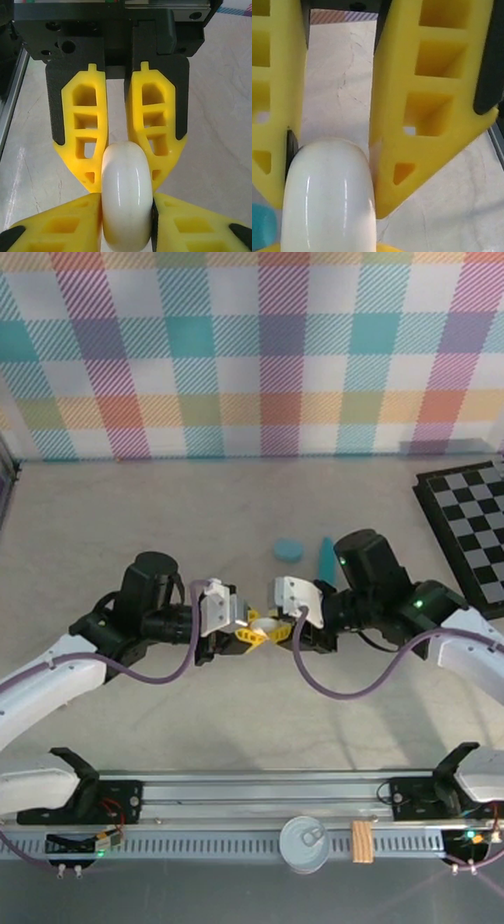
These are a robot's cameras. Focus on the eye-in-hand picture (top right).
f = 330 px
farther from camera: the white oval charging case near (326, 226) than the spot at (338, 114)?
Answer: No
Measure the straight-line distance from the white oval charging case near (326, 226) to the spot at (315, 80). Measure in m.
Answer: 0.444 m
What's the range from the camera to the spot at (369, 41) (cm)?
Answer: 56.3 cm
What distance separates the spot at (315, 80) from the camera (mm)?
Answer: 488 mm
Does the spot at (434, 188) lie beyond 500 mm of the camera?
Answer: No
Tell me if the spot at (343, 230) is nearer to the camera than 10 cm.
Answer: Yes
